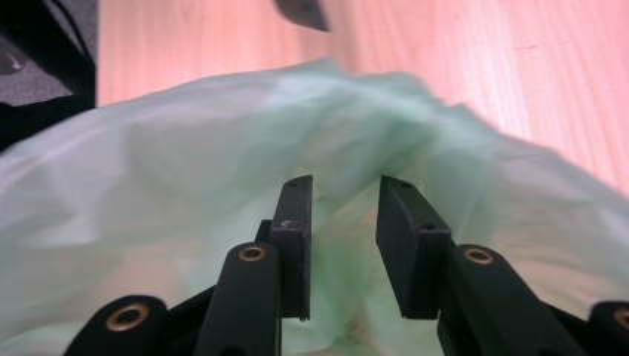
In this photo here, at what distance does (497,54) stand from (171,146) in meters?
0.24

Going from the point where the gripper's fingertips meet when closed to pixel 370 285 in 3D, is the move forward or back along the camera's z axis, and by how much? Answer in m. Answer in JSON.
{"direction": "forward", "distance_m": 0.092}

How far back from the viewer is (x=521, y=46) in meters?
0.25

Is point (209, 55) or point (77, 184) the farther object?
point (209, 55)

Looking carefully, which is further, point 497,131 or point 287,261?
point 497,131

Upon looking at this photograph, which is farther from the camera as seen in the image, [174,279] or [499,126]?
[499,126]

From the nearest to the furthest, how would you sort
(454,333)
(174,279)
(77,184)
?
1. (454,333)
2. (77,184)
3. (174,279)

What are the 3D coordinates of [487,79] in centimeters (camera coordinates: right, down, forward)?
(13.1, -7.5, 24.3)

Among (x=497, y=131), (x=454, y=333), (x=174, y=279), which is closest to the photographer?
(x=454, y=333)

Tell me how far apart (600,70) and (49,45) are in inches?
22.36

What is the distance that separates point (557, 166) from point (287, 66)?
20.9cm

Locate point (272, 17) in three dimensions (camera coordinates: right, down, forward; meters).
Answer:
(-0.032, -0.125, 0.250)

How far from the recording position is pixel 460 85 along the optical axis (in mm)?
242

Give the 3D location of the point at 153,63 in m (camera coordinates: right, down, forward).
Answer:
(-0.121, -0.086, 0.241)

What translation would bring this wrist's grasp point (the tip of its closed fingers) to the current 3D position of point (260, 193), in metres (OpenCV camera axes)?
(-0.042, 0.003, 0.085)

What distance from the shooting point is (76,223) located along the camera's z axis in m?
0.19

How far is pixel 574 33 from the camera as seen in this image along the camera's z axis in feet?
0.82

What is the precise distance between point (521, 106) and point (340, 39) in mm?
145

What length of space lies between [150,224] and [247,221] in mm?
61

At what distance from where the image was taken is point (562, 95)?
0.24 m

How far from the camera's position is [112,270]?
0.21 meters

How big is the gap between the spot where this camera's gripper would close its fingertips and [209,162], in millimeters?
103

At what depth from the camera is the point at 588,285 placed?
21.6cm

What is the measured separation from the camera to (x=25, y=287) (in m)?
0.19

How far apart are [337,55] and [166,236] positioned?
177mm

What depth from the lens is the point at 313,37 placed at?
0.25m

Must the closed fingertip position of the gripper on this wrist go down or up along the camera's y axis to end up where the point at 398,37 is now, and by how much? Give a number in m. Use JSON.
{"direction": "up", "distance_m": 0.115}
